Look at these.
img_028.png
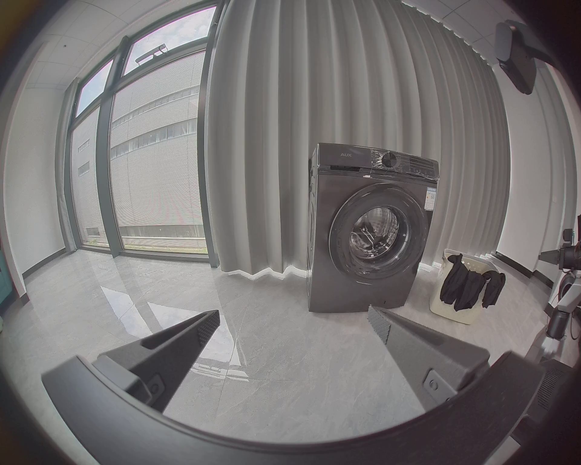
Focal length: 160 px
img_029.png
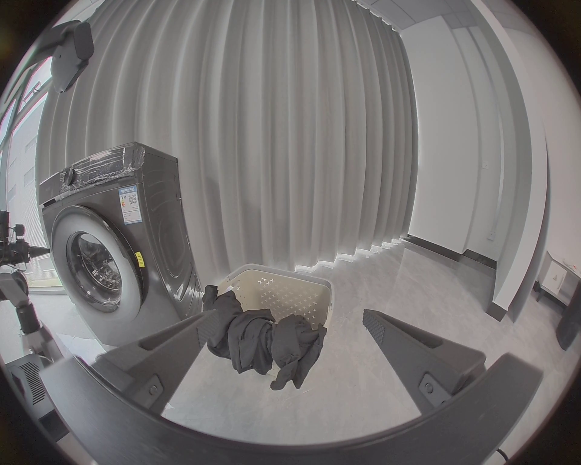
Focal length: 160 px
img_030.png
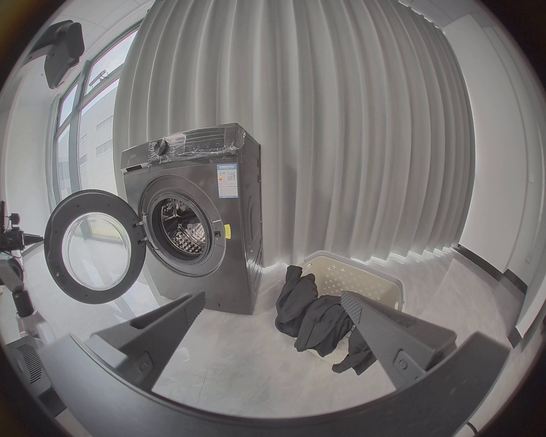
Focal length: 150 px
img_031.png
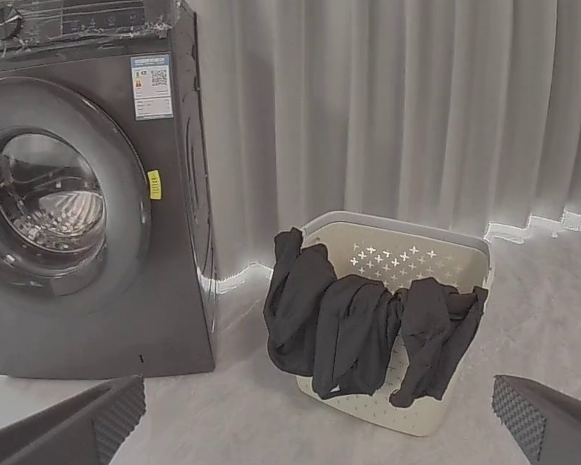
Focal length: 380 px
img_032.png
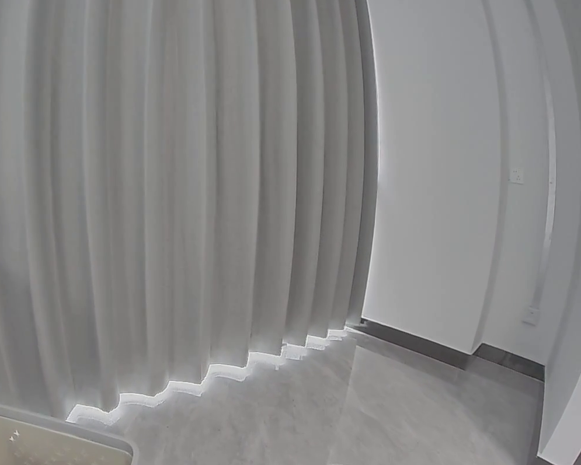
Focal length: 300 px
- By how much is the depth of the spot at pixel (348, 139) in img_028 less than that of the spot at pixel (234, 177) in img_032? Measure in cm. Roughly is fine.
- 26 cm
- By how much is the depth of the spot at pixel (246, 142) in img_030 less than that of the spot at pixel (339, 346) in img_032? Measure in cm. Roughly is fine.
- 120 cm
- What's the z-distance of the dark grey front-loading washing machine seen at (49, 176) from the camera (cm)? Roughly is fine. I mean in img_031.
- 75 cm
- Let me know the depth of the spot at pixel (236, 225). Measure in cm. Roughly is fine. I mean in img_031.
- 122 cm
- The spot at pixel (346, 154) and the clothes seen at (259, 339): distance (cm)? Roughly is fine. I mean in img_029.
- 124 cm
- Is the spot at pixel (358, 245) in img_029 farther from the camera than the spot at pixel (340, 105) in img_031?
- yes
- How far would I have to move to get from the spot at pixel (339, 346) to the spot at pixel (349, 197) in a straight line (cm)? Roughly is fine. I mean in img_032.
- 84 cm
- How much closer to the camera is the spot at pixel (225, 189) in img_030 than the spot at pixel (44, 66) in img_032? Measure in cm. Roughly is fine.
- 19 cm
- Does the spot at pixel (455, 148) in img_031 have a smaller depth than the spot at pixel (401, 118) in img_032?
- yes
